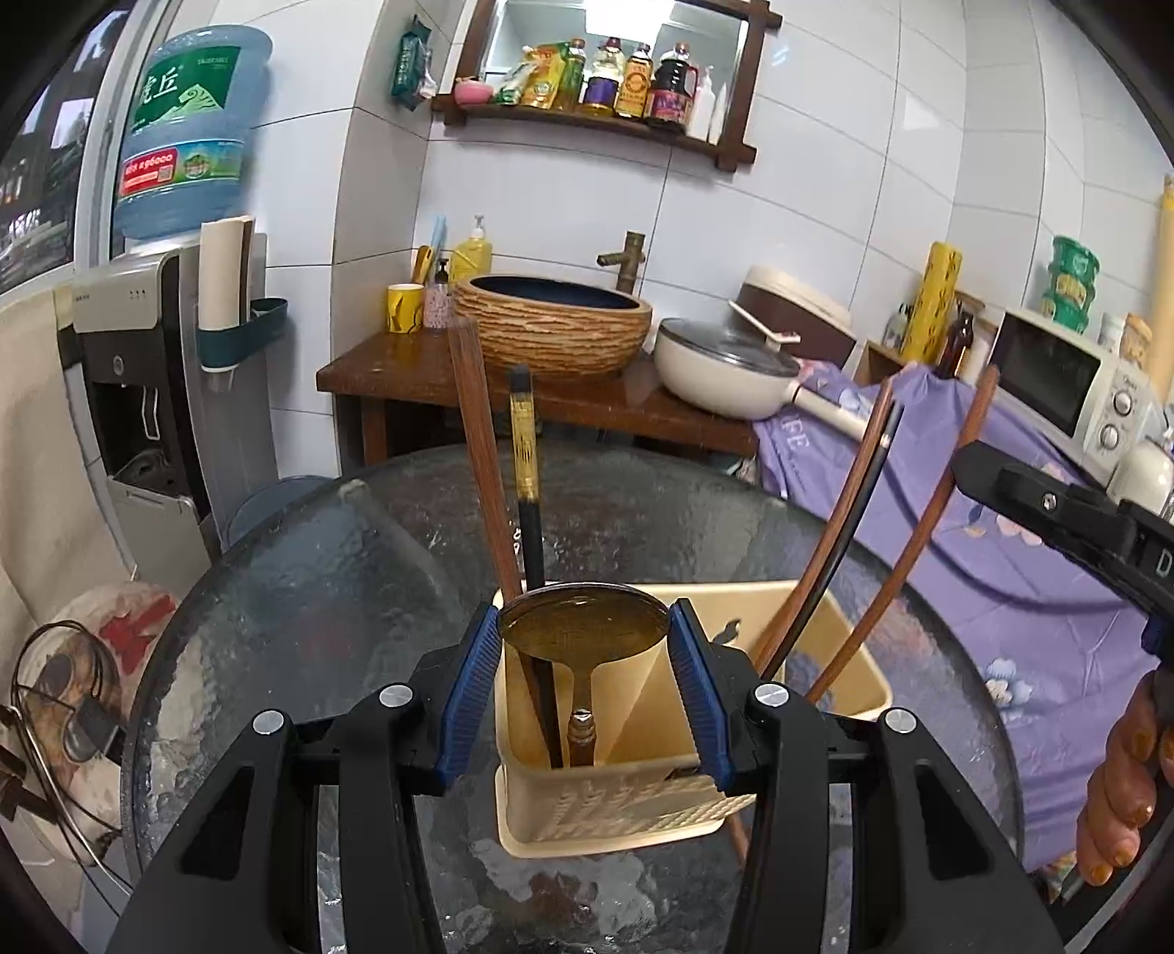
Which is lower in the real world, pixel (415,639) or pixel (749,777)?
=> Pixel (415,639)
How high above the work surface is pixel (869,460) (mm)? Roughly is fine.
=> About 215 millimeters
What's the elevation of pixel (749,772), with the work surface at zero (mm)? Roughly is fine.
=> About 204 millimeters
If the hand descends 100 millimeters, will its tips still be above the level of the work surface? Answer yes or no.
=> Yes
